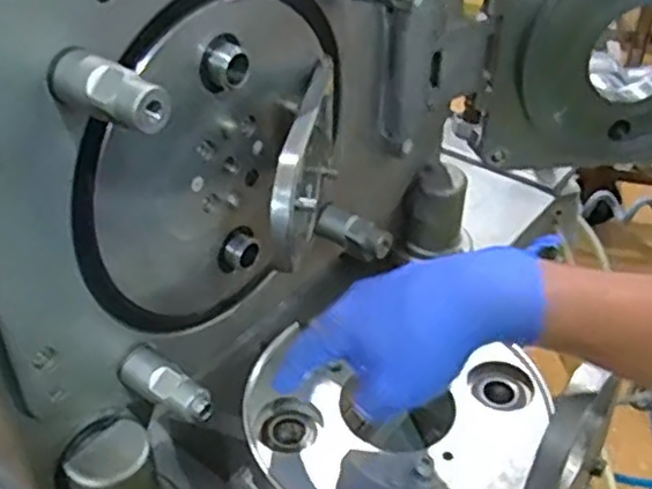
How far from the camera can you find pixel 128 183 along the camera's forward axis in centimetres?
47.6

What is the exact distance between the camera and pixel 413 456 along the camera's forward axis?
0.487 meters

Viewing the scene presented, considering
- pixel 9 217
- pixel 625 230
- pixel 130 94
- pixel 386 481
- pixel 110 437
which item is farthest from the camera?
pixel 625 230

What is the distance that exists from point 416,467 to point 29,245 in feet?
0.878

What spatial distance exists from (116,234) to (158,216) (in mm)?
40

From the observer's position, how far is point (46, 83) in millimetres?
392

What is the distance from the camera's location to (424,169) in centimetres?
83.0

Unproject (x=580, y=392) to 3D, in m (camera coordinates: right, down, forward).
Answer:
(0.138, 0.080, 0.419)

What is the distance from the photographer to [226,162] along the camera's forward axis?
0.530 meters

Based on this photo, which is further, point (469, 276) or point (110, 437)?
point (110, 437)

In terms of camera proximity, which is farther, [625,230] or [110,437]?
[625,230]

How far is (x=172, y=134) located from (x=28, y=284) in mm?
131

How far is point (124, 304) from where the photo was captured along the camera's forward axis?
0.504 meters

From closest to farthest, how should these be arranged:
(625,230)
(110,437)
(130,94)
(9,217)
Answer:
(130,94), (9,217), (110,437), (625,230)

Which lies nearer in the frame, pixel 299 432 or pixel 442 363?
pixel 442 363

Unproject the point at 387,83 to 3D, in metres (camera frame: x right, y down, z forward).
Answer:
(0.053, -0.139, 0.661)

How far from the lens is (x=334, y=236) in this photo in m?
0.655

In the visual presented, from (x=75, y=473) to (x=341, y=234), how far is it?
0.278 metres

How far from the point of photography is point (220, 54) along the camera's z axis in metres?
0.482

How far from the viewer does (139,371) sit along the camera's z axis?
51.6cm

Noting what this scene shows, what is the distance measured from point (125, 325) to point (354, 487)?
18.4cm

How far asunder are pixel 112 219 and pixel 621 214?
3.041ft

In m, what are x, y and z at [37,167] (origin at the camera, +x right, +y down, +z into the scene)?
(-0.154, -0.041, 0.406)
